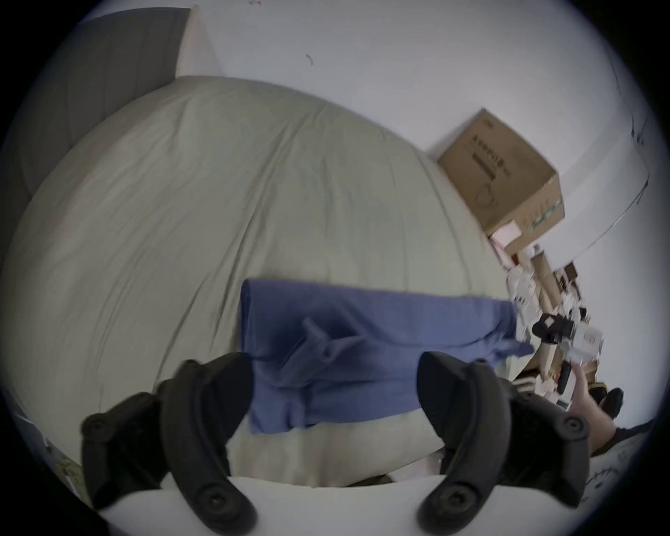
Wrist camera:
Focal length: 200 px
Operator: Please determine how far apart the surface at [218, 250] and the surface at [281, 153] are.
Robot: About 23cm, straight-line.
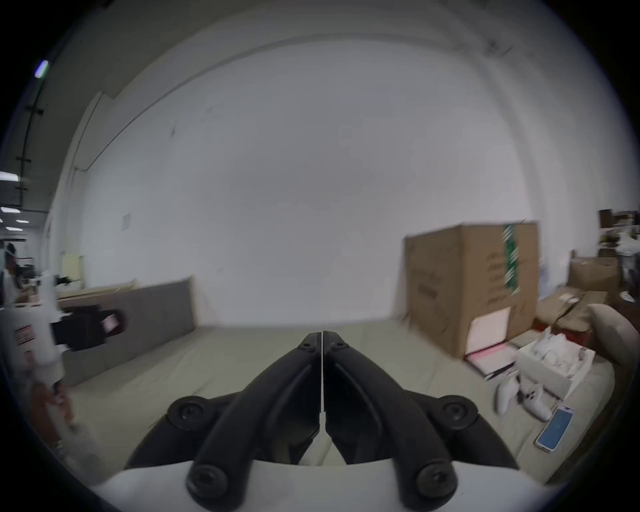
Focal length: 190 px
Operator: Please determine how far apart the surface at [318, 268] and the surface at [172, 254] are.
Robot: About 123cm, straight-line.
